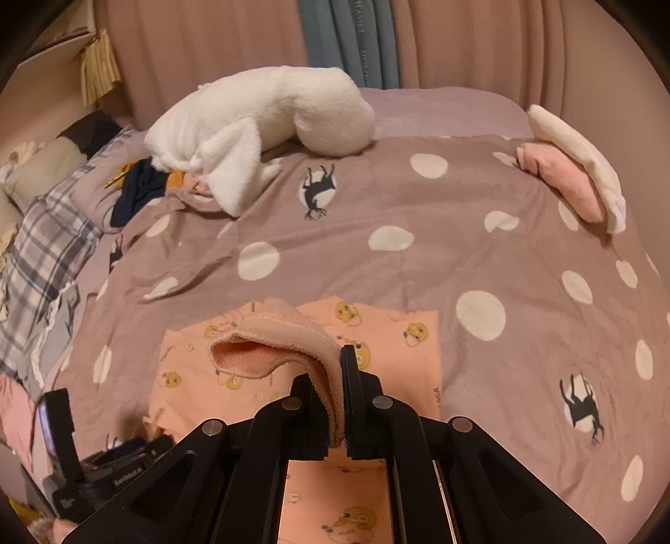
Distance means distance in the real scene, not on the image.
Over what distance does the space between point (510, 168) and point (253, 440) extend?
1.814ft

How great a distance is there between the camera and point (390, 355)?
0.256 meters

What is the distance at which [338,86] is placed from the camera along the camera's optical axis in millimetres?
320

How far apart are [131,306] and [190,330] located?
0.171m

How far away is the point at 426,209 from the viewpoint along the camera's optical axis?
15.31 inches

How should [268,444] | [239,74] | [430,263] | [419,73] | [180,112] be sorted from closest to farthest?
[268,444]
[430,263]
[239,74]
[180,112]
[419,73]

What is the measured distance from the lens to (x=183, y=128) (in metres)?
0.410

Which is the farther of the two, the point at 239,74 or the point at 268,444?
the point at 239,74

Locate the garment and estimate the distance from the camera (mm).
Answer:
(377, 334), 274 mm

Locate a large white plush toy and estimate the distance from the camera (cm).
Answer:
(260, 125), 38.1 cm

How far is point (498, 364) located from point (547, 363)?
0.070 meters

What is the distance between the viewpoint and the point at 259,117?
370 millimetres

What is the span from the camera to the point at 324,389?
85 millimetres

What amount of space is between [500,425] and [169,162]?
0.743 m

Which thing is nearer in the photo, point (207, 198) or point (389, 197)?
point (389, 197)

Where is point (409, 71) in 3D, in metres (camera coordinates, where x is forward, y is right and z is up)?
(0.771, 0.318, 0.911)

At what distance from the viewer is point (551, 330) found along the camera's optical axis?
0.236 metres

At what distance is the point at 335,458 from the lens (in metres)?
0.203

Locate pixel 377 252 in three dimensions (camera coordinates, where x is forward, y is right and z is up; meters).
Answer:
(0.354, 0.061, 0.049)

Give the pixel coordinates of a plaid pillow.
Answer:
(42, 250)
